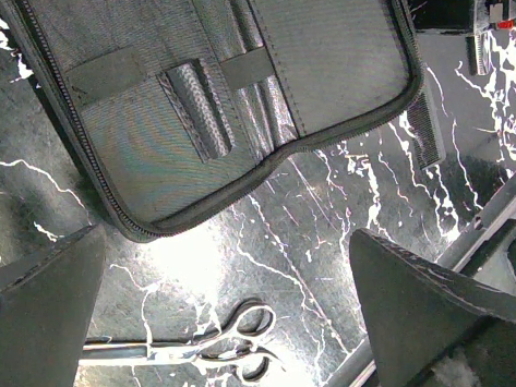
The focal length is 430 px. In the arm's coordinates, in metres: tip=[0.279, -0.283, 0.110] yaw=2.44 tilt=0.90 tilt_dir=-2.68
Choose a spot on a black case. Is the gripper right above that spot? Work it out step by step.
Black case: pixel (200, 49)
Spot straight below the gripper: (157, 211)
Gap right in the picture ≈ 0.027 m
Gap up in the picture ≈ 0.088 m
Picture right, in the arm's axes = (cos(yaw), sin(yaw)) = (cos(2.44), sin(2.44)) = (-0.764, 0.645)
Picture up, in the arm's axes = (-sin(yaw), cos(yaw)) = (-0.645, -0.764)
Move = gap right × picture right + gap up × picture up = 0.027 × (-0.764, 0.645) + 0.088 × (-0.645, -0.764) = (-0.077, -0.050) m
New position = tip + move = (0.279, -0.283) + (-0.077, -0.050) = (0.202, -0.333) m
Distance to move = √((-0.077)² + (-0.050)²) = 0.092 m
Lined up (within 0.02 m)? 0.092 ≥ 0.02, so no
